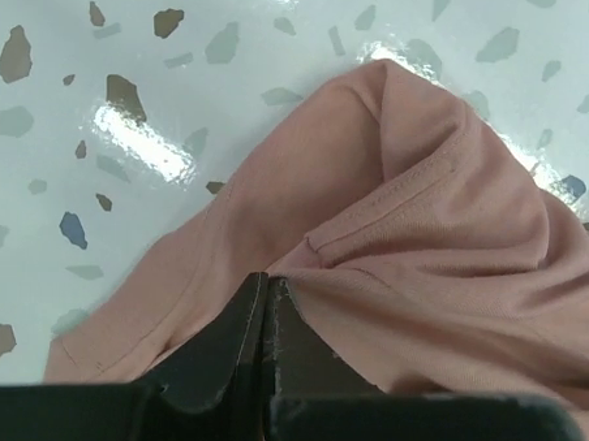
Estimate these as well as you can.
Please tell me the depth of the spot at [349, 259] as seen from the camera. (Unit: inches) 7.1 inches
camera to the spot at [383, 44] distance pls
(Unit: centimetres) 18.1 centimetres
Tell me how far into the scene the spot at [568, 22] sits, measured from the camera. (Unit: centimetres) 17.8 centimetres
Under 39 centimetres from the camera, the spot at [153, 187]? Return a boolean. true
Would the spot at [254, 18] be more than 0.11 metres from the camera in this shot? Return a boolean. true
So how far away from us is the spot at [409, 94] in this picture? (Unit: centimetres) 17.3 centimetres
